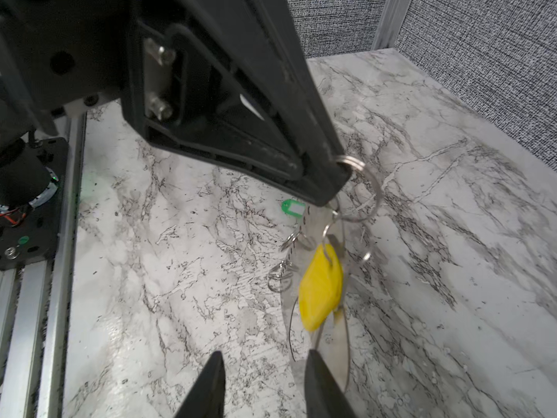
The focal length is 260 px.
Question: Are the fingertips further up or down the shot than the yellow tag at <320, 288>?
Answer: Down

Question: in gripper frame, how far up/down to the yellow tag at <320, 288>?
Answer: Up 0.020 m

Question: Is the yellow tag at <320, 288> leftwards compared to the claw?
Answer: No

